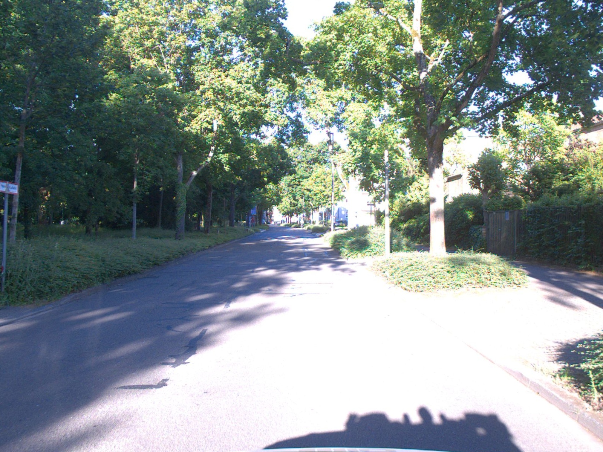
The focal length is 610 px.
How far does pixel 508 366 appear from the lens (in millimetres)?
6568

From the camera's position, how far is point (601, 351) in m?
5.38

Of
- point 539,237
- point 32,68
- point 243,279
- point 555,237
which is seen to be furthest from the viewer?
point 539,237

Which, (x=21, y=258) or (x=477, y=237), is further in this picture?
(x=477, y=237)

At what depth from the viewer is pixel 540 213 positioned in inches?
764

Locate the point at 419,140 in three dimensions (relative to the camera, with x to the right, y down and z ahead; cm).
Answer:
(345, -240, 1773)

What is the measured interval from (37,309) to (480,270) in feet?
29.5

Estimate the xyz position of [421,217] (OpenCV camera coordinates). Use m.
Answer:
(6.95, -0.46, 35.10)

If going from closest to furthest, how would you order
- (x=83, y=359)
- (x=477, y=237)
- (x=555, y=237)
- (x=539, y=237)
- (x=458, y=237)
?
(x=83, y=359) < (x=555, y=237) < (x=539, y=237) < (x=477, y=237) < (x=458, y=237)

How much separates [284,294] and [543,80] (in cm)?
784

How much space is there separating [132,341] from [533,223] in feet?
50.3

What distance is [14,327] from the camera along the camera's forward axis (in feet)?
32.0

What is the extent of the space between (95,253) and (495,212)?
1531 cm

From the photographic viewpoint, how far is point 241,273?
59.8 feet

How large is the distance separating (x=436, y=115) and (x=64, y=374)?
12081 mm

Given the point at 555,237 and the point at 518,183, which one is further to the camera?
the point at 518,183

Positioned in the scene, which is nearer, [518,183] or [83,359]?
[83,359]

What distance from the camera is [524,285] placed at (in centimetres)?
1300

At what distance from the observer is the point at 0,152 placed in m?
20.6

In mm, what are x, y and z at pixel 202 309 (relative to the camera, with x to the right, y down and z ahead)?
(-1820, 1457, 11224)

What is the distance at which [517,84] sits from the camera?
15.6m

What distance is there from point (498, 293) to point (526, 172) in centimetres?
1645

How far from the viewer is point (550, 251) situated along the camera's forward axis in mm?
18521
